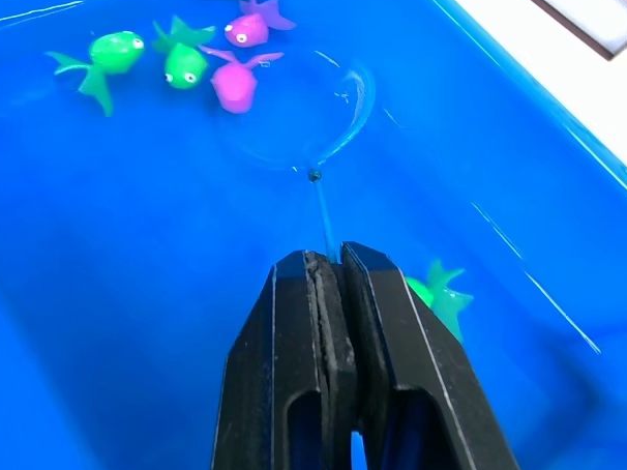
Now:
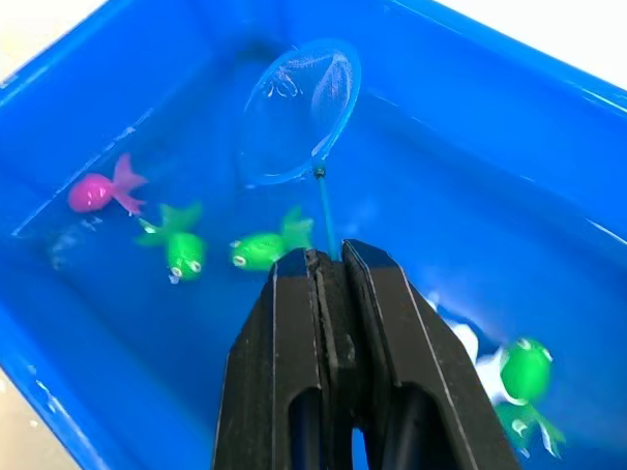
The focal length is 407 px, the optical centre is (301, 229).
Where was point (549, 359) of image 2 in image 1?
hidden
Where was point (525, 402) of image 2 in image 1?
hidden
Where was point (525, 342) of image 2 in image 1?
hidden
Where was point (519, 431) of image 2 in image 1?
hidden
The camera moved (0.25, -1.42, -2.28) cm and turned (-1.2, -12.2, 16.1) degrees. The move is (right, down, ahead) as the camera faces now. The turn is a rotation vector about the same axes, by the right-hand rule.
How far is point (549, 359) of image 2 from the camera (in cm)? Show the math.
In image 1: hidden, so can't triangulate
Estimated depth ≈ 15.2 cm
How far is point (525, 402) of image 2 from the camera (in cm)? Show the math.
In image 1: hidden, so can't triangulate
Estimated depth ≈ 14.7 cm
